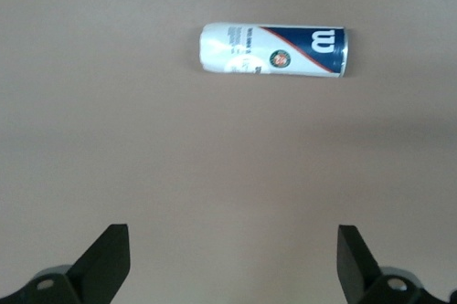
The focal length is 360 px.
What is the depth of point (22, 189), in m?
0.66
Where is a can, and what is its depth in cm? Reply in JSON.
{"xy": [273, 50], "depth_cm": 49.8}
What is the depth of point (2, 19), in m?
0.59
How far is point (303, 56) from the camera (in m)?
0.49
